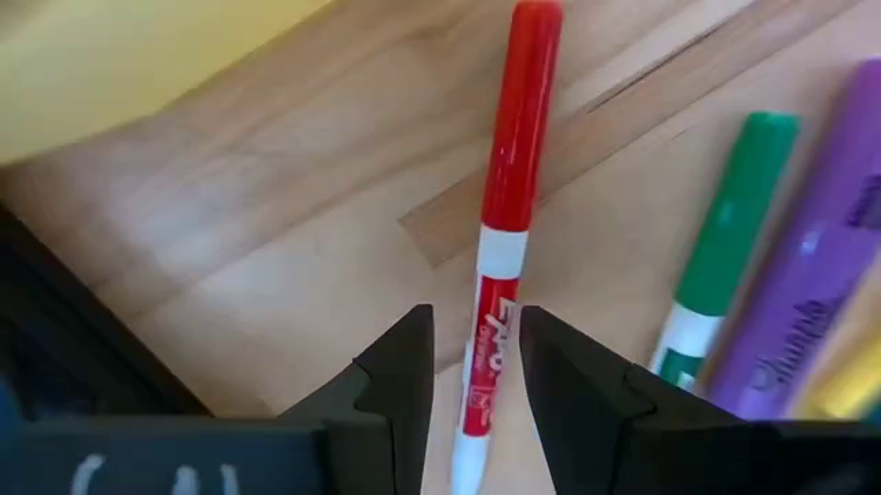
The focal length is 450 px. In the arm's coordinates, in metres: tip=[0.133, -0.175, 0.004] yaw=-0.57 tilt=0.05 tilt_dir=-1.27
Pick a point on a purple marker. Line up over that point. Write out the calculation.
Purple marker: pixel (823, 252)
Spot straight below the gripper: (484, 326)
Gap right in the image ≈ 0.073 m
Gap up in the image ≈ 0.022 m
Image right, in the arm's axes = (cos(yaw), sin(yaw)) = (cos(-0.57), sin(-0.57)) = (0.842, -0.540)
Image up, in the arm's axes = (-sin(yaw), cos(yaw)) = (0.540, 0.842)
Move = gap right × image right + gap up × image up = 0.073 × (0.842, -0.540) + 0.022 × (0.540, 0.842) = (0.073, -0.021) m
New position = tip + move = (0.133, -0.175) + (0.073, -0.021) = (0.206, -0.196) m
Length of the move = √(0.073² + (-0.021)²) = 0.076 m
Already lined up (within 0.02 m)? 0.076 ≥ 0.02, so no
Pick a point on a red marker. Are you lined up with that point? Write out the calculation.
Red marker: pixel (537, 22)
Spot straight below the gripper: (484, 326)
Gap right in the image ≈ 0.009 m
Gap up in the image ≈ 0.068 m
Image right, in the arm's axes = (cos(yaw), sin(yaw)) = (cos(-0.57), sin(-0.57)) = (0.842, -0.540)
Image up, in the arm's axes = (-sin(yaw), cos(yaw)) = (0.540, 0.842)
Move = gap right × image right + gap up × image up = 0.009 × (0.842, -0.540) + 0.068 × (0.540, 0.842) = (0.044, 0.052) m
New position = tip + move = (0.133, -0.175) + (0.044, 0.052) = (0.177, -0.123) m
Length of the move = √(0.044² + 0.052²) = 0.068 m
Lined up (within 0.02 m)? 0.068 ≥ 0.02, so no
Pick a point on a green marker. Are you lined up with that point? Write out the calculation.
Green marker: pixel (763, 149)
Spot straight below the gripper: (484, 326)
Gap right in the image ≈ 0.058 m
Gap up in the image ≈ 0.043 m
Image right, in the arm's axes = (cos(yaw), sin(yaw)) = (cos(-0.57), sin(-0.57)) = (0.842, -0.540)
Image up, in the arm's axes = (-sin(yaw), cos(yaw)) = (0.540, 0.842)
Move = gap right × image right + gap up × image up = 0.058 × (0.842, -0.540) + 0.043 × (0.540, 0.842) = (0.072, 0.005) m
New position = tip + move = (0.133, -0.175) + (0.072, 0.005) = (0.205, -0.170) m
Length of the move = √(0.072² + 0.005²) = 0.072 m
Lined up (within 0.02 m)? 0.072 ≥ 0.02, so no
